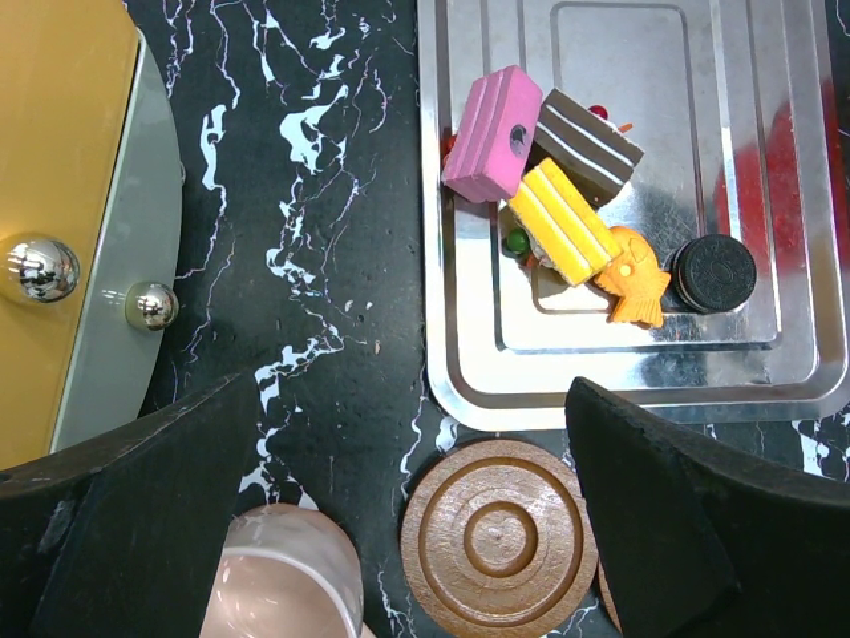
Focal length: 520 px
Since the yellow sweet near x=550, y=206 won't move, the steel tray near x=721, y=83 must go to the left in the image to meet it.
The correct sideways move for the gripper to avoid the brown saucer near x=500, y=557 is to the left.
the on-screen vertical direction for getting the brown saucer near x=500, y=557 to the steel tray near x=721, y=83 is up
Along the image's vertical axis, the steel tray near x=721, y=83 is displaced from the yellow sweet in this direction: up.
